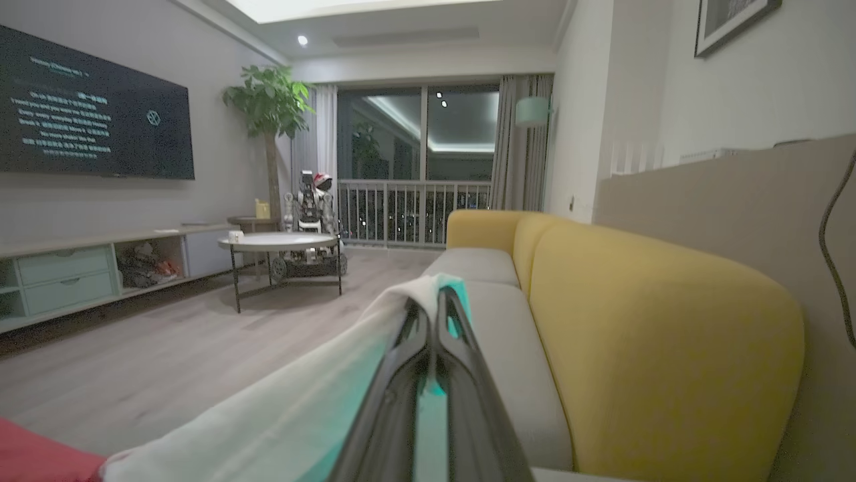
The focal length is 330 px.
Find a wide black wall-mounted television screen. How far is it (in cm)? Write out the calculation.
Location: (93, 107)
Edges: (93, 175), (99, 58)
Size in pixels = √((99 - 93)² + (175 - 58)²) = 117 px
True size ≈ 66.0 cm
Depth = focal length × true size / size in pixels = 330 × 66.0 / 117 = 186.2 cm
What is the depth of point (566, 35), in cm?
254.8
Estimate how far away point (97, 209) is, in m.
1.924
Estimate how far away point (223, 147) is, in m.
2.742
